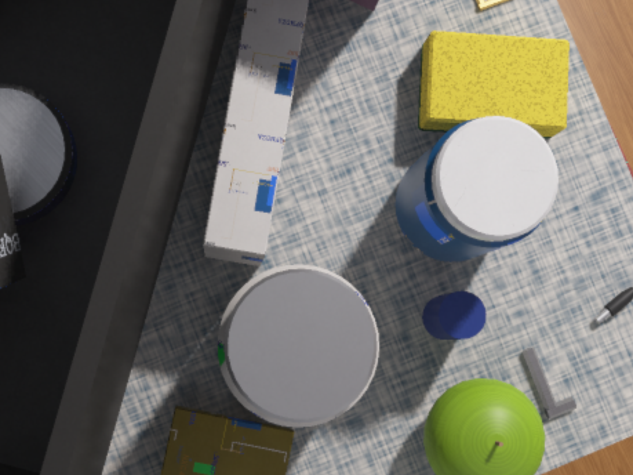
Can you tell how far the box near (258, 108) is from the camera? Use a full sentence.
Measured from the camera, the box near (258, 108) is 0.671 m away.
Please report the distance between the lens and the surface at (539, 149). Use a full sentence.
The surface at (539, 149) has a depth from the camera of 0.634 m.
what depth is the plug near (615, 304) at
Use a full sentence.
From the viewpoint of this photo, the plug near (615, 304) is 0.758 m away.
